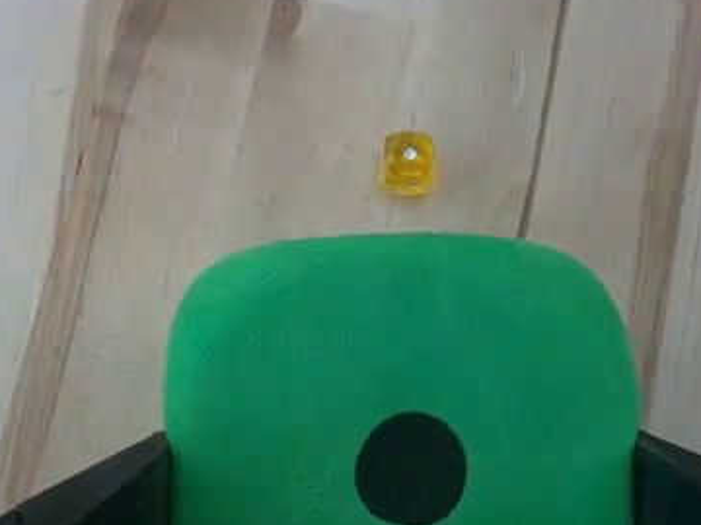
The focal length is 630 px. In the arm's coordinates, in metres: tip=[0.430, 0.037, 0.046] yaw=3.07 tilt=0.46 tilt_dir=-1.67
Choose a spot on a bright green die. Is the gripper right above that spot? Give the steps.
Bright green die: at (402, 387)
Where the gripper would land: (402, 453)
Offset right in the image ≈ -0.002 m
Offset up in the image ≈ 0.011 m
Image right, in the arm's axes = (cos(yaw), sin(yaw)) = (cos(3.07), sin(3.07)) = (-0.997, 0.072)
Image up, in the arm's axes = (-sin(yaw), cos(yaw)) = (-0.072, -0.997)
Move = offset right * image right + offset up * image up = -0.002 * (-0.997, 0.072) + 0.011 * (-0.072, -0.997) = (0.001, -0.011) m
New position = tip + move = (0.430, 0.037) + (0.001, -0.011) = (0.431, 0.026) m
Length of the move = sqrt(0.001^2 + (-0.011)^2) = 0.011 m
Lined up (within 0.02 m)? 0.011 < 0.02, so yes
